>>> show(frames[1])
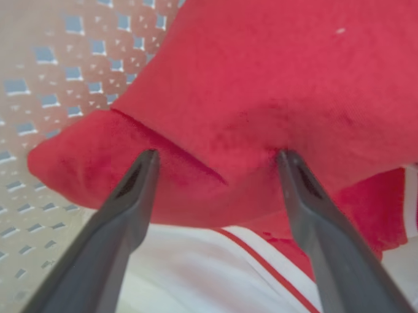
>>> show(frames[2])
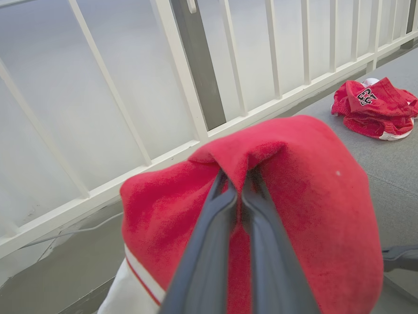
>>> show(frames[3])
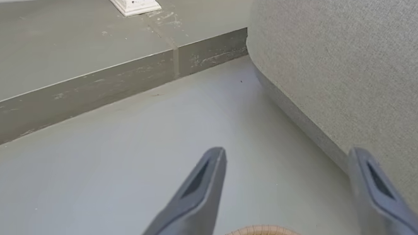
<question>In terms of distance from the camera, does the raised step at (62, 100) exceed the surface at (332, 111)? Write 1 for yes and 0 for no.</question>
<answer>1</answer>
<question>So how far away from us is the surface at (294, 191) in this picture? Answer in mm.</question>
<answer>478 millimeters</answer>
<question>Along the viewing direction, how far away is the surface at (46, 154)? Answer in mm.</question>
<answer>501 millimeters</answer>
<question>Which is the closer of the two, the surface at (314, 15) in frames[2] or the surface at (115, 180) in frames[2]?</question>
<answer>the surface at (115, 180) in frames[2]</answer>
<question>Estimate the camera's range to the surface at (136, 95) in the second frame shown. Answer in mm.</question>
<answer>906 millimeters</answer>
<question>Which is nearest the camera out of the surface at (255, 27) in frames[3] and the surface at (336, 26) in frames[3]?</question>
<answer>the surface at (336, 26) in frames[3]</answer>
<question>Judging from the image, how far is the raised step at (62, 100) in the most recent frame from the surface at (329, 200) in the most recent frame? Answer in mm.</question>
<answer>445 millimeters</answer>
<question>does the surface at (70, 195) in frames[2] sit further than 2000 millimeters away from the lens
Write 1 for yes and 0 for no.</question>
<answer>0</answer>
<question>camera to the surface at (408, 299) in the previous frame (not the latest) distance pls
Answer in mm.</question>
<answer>488 millimeters</answer>
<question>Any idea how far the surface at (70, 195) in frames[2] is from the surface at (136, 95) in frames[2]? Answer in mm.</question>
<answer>443 millimeters</answer>
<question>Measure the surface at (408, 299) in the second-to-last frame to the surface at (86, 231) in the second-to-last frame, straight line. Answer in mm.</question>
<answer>981 millimeters</answer>
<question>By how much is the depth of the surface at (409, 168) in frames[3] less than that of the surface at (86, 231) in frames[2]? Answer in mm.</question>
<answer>547 millimeters</answer>
